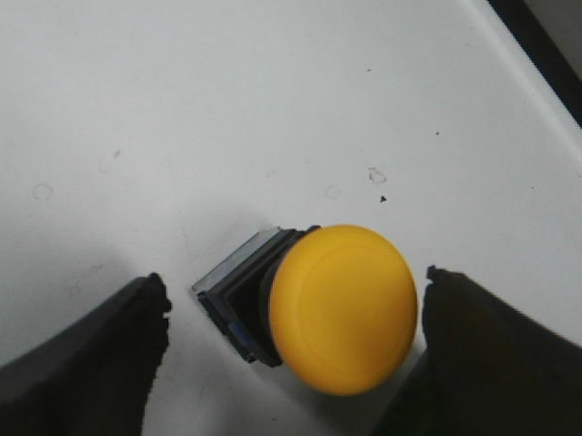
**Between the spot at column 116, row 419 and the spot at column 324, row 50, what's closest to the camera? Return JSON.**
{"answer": "spot at column 116, row 419"}

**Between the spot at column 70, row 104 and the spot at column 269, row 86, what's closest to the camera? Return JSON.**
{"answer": "spot at column 70, row 104"}

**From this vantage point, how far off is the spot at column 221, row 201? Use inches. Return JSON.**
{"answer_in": 7}

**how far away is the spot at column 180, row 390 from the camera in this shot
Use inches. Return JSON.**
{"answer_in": 7}

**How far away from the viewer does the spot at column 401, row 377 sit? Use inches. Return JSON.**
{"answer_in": 8}

